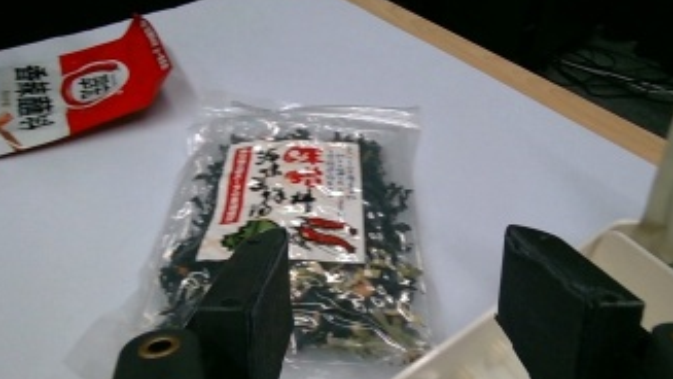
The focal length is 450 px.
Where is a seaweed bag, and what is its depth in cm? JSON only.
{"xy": [301, 169], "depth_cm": 32.1}
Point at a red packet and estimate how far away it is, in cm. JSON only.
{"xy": [3, 110], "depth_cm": 38.7}
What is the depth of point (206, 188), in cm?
31.7
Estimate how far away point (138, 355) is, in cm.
6.4
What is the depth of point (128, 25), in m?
0.52
